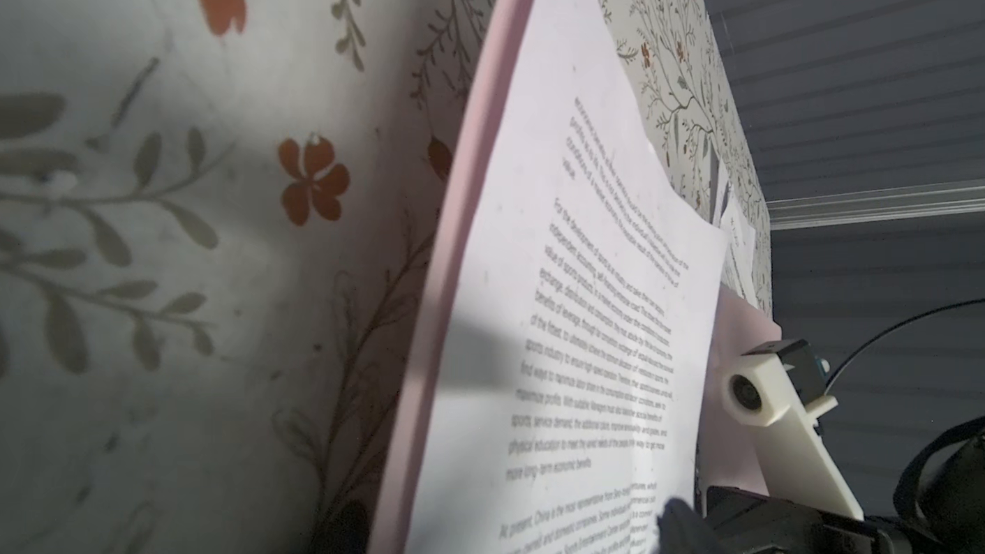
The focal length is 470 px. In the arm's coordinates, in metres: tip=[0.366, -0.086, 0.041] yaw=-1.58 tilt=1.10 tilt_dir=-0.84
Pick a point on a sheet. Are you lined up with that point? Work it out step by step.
Sheet: pixel (583, 348)
Going straight down, the gripper lands at: (408, 506)
Gap right in the image ~ 0.049 m
Gap up in the image ~ 0.033 m
Image right, in the arm's axes = (cos(yaw), sin(yaw)) = (cos(-1.58), sin(-1.58)) = (-0.009, -1.000)
Image up, in the arm's axes = (-sin(yaw), cos(yaw)) = (1.000, -0.009)
Move = gap right * image right + gap up * image up = 0.049 * (-0.009, -1.000) + 0.033 * (1.000, -0.009) = (0.033, -0.049) m
New position = tip + move = (0.366, -0.086) + (0.033, -0.049) = (0.399, -0.135) m
Length of the move = sqrt(0.033**2 + (-0.049)**2) = 0.059 m
Lined up (within 0.02 m)? 0.059 >= 0.02, so no
